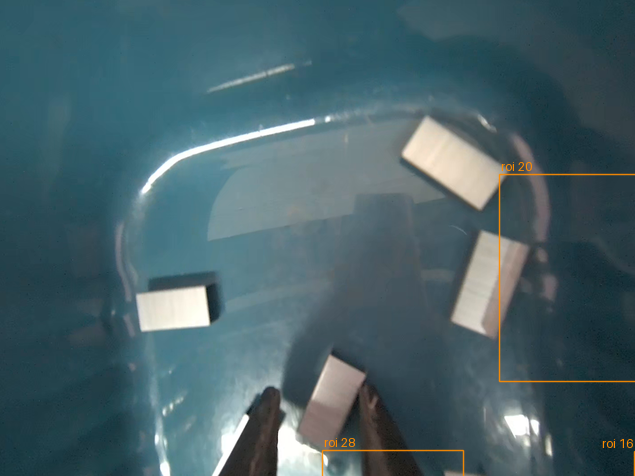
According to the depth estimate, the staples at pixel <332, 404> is 95 millimetres from the camera.
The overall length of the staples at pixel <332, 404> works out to 29 millimetres.
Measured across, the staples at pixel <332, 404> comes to 13 millimetres.
